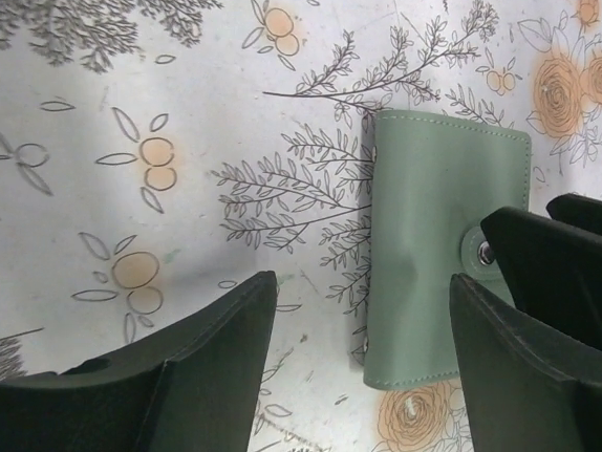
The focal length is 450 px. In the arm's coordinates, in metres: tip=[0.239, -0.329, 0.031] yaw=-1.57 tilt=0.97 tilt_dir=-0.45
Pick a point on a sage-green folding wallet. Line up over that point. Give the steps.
Sage-green folding wallet: pixel (452, 162)
Spot straight below the gripper: (328, 271)
Offset right in the picture ≈ 0.044 m
Offset up in the picture ≈ 0.042 m
Picture right, in the arm's axes = (cos(yaw), sin(yaw)) = (cos(-1.57), sin(-1.57)) = (0.001, -1.000)
Picture up, in the arm's axes = (-sin(yaw), cos(yaw)) = (1.000, 0.001)
Move = offset right · picture right + offset up · picture up = 0.044 · (0.001, -1.000) + 0.042 · (1.000, 0.001) = (0.042, -0.044) m
Goal = tip + move = (0.239, -0.329) + (0.042, -0.044) = (0.281, -0.373) m
Distance to move = √(0.042² + (-0.044)²) = 0.061 m
Lined up before the move (within 0.02 m)? 0.061 ≥ 0.02, so no
